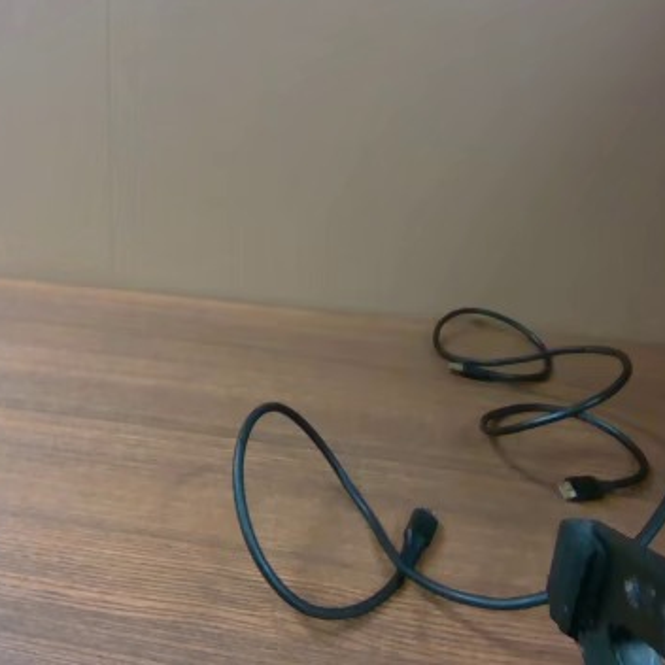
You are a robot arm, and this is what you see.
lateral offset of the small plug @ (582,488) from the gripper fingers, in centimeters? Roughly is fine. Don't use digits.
Right twenty centimetres.
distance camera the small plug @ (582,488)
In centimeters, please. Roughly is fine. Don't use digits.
Thirty-nine centimetres.
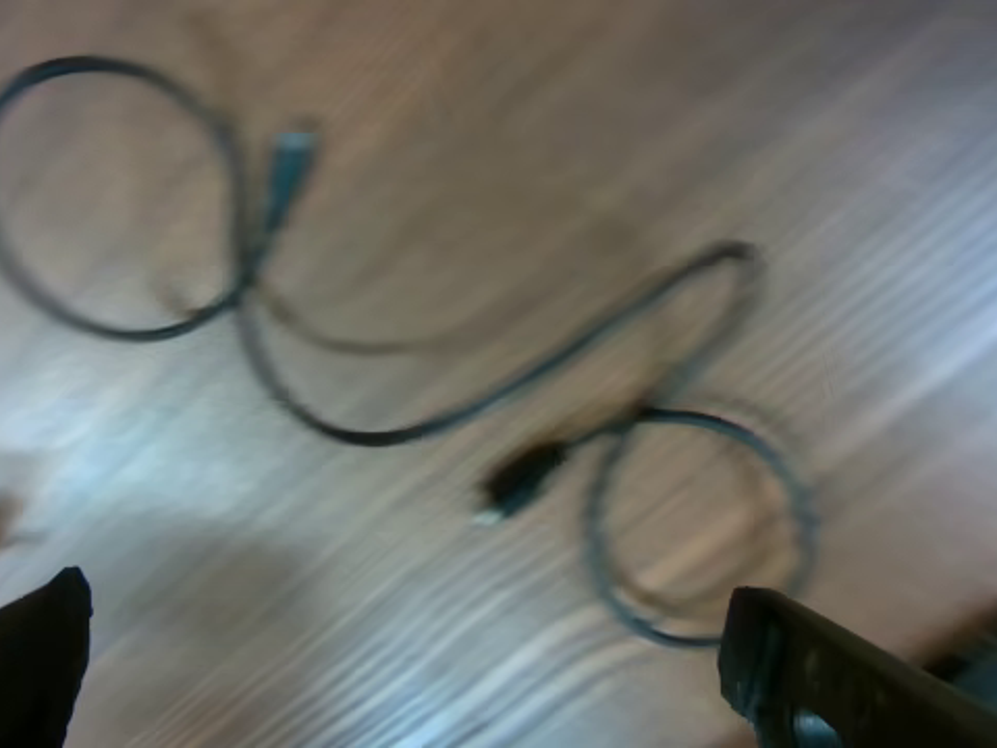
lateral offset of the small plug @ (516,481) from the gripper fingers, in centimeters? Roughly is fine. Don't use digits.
Right five centimetres.
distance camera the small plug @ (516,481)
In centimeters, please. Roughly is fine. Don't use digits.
Thirty-one centimetres.
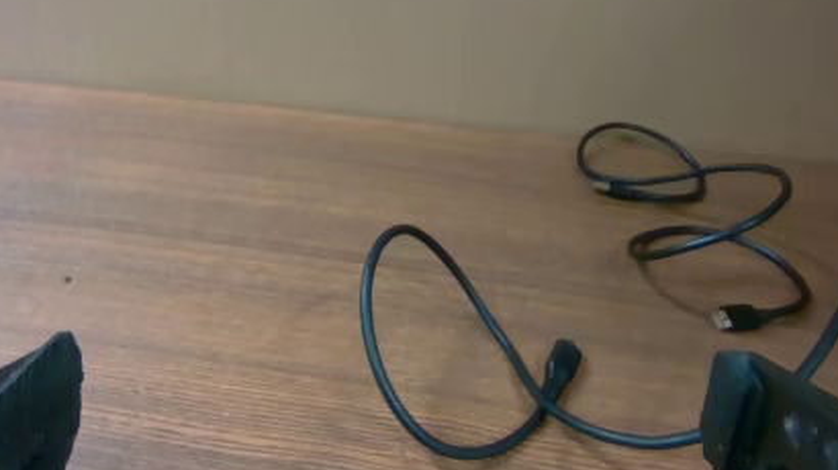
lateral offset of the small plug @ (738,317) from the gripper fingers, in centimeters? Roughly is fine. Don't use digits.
Right twenty centimetres.
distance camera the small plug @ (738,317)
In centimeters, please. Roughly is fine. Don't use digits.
Thirty-nine centimetres.
